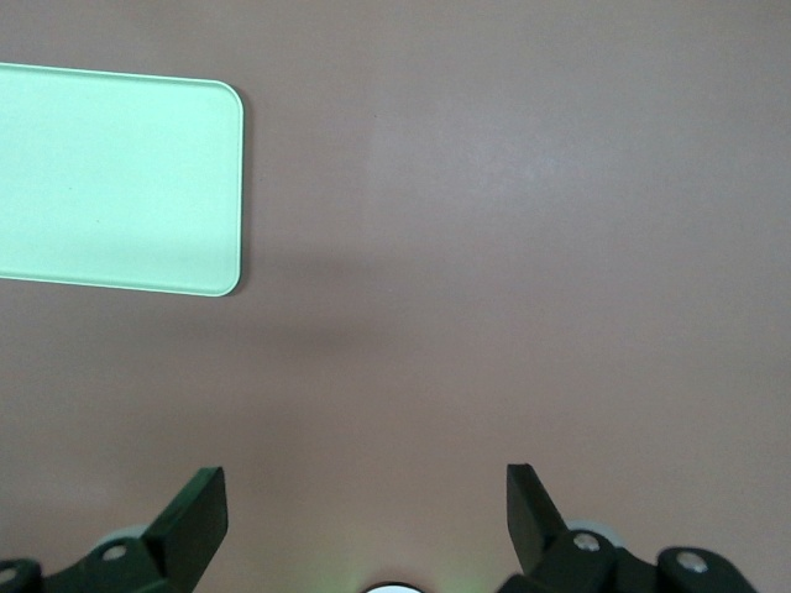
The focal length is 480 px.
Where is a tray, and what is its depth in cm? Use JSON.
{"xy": [116, 180], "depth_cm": 60.5}
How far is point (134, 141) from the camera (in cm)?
59.5
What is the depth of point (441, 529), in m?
0.684
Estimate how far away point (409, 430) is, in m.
0.657
